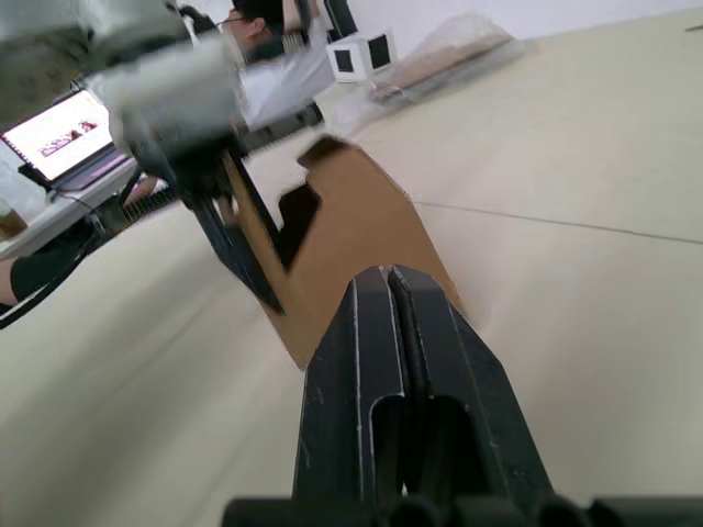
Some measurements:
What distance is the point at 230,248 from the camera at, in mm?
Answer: about 202mm
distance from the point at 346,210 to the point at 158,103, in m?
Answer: about 0.089m
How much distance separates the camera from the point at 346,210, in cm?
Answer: about 16.6cm
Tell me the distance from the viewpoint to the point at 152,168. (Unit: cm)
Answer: about 20.2cm
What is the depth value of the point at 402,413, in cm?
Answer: about 6.1cm
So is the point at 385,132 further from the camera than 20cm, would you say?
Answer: yep
